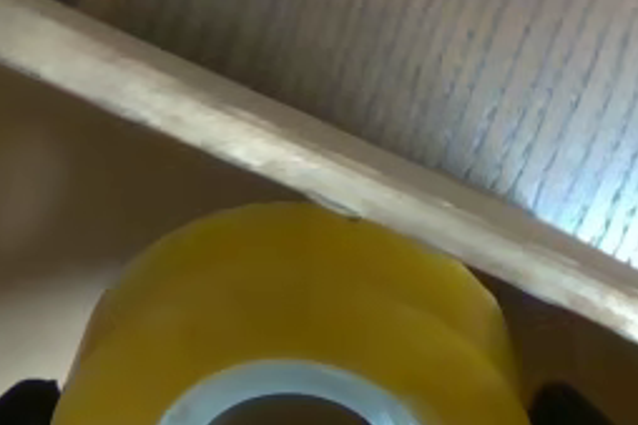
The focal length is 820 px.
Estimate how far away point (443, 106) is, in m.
0.171
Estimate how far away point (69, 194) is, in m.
0.171
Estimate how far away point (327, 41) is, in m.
0.171
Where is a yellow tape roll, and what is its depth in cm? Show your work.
Pixel: (285, 303)
Opposite edges: (64, 397), (518, 397)
Size in pixels = 518 - 64 = 454 px
True size: about 4.5 cm
Distance = focal length * true size / size in pixels = 820 * 4.5 / 454 = 8.1 cm
